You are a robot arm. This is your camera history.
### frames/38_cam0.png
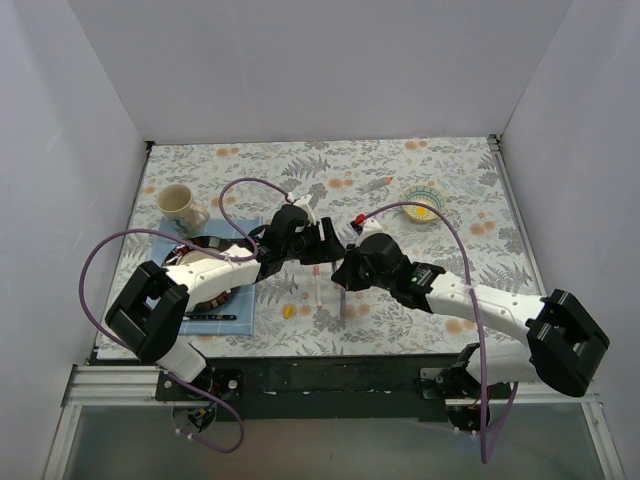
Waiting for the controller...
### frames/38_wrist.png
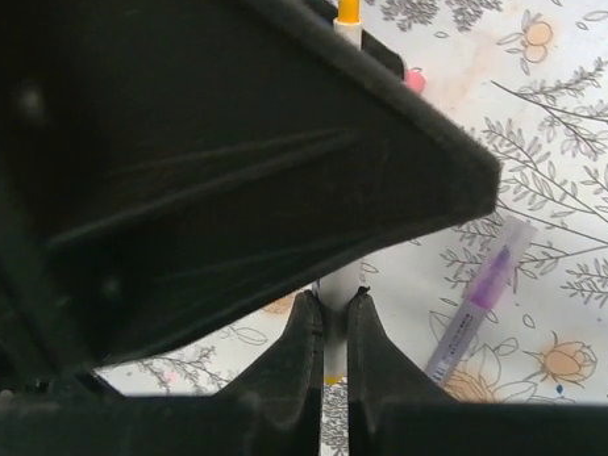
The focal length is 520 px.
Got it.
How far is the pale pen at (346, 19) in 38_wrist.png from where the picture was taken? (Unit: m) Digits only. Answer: 0.109
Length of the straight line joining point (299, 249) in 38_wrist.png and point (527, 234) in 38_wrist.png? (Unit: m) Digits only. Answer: 0.147
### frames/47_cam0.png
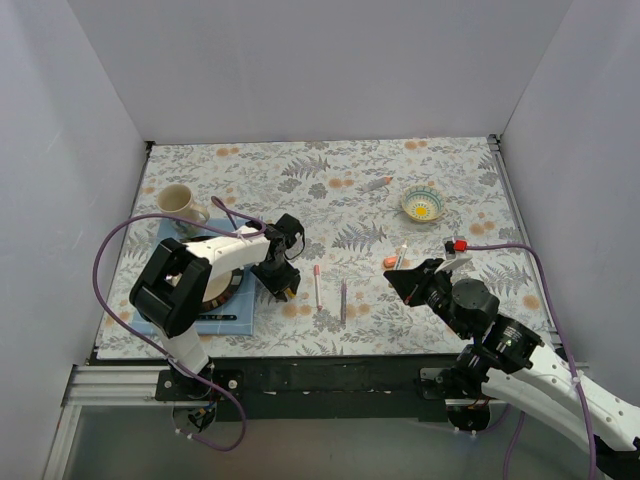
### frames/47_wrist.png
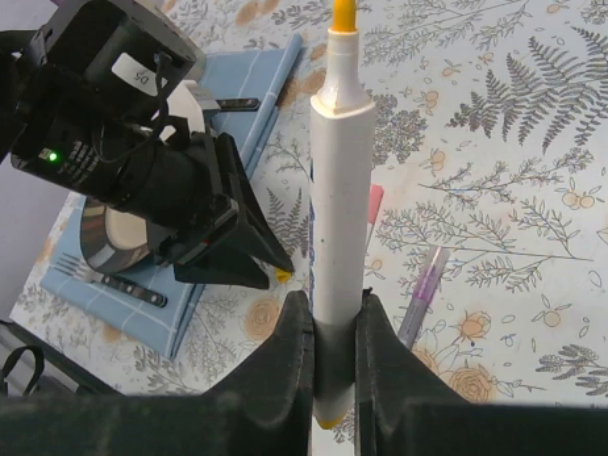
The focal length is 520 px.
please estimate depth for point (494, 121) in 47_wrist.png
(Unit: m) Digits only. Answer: 0.367
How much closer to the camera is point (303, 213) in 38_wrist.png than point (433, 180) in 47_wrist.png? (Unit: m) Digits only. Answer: 0.290
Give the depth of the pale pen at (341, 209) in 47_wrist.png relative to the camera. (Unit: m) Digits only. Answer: 0.103
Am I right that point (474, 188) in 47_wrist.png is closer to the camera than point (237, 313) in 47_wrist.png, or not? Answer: Yes
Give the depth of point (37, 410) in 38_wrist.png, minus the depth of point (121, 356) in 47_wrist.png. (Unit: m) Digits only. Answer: -0.499
